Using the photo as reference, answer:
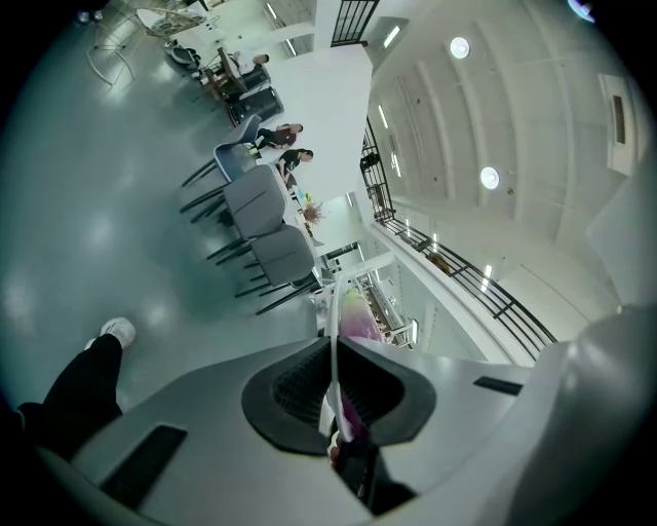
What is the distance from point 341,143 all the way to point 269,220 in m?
3.926

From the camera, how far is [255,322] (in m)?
1.449

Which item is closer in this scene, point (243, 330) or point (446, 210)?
point (243, 330)

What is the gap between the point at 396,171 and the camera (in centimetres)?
767.0

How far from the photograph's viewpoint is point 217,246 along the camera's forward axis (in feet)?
4.234

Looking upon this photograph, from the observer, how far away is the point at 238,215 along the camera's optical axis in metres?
0.960

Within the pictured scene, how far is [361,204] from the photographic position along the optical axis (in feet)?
19.312

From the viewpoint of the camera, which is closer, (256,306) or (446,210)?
(256,306)

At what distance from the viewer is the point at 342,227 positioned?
24.216 ft

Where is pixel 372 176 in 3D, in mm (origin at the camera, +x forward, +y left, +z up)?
(5880, -1712, 3584)

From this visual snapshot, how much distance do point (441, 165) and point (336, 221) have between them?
5357mm

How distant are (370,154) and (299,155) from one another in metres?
4.133

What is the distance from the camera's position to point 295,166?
8.830ft

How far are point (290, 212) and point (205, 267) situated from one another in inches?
33.99

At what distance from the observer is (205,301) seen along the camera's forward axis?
95.8 centimetres

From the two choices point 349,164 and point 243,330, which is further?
point 349,164

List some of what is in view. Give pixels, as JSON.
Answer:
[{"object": "eggplant", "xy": [356, 315]}, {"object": "plate", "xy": [334, 339]}]

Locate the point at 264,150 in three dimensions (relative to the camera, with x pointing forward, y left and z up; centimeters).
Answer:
(318.0, 164.0, 275.8)
